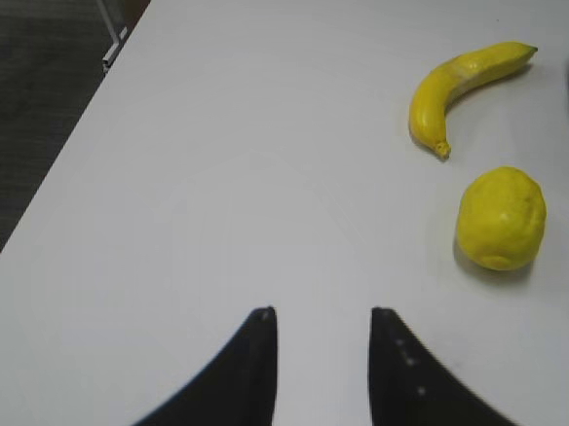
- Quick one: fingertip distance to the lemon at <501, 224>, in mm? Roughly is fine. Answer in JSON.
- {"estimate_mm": 271}
